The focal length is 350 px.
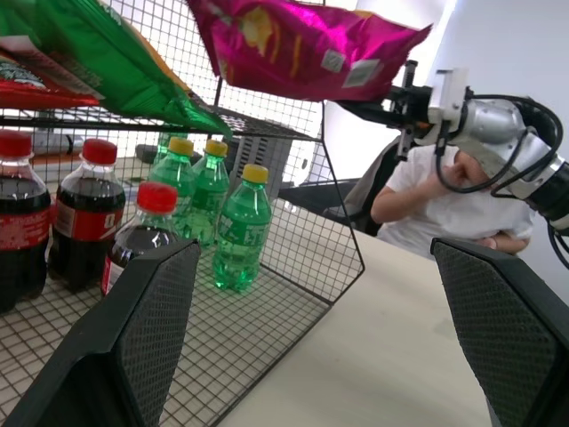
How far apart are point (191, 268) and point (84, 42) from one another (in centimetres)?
12.1

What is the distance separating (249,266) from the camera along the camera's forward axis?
0.423m

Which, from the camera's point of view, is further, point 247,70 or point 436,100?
point 436,100

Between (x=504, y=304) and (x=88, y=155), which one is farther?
(x=88, y=155)

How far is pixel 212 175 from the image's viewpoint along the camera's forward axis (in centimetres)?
46.0

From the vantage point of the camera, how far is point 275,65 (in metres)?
0.259

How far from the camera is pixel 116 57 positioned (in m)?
0.161

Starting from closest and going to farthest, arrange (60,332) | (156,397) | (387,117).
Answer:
(156,397)
(60,332)
(387,117)

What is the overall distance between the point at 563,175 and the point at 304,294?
329mm

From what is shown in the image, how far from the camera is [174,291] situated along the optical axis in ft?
0.269

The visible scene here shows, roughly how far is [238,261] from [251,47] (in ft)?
0.789

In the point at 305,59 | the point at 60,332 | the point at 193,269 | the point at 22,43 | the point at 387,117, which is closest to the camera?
the point at 193,269

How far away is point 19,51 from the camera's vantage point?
0.477 feet

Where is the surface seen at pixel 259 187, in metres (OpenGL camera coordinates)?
(-0.029, 0.034, -0.402)

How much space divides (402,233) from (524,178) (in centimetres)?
65.6

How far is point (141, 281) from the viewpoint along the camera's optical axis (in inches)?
2.74

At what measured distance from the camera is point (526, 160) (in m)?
0.372

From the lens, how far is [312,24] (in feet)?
0.793

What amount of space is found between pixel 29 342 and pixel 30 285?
49mm

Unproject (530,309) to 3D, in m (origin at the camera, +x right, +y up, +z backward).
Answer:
(0.046, -0.017, -0.064)

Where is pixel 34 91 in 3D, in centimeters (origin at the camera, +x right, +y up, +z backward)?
(-9.8, 4.9, -13.3)

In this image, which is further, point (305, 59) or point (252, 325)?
point (252, 325)

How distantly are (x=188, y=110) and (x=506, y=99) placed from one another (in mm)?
350
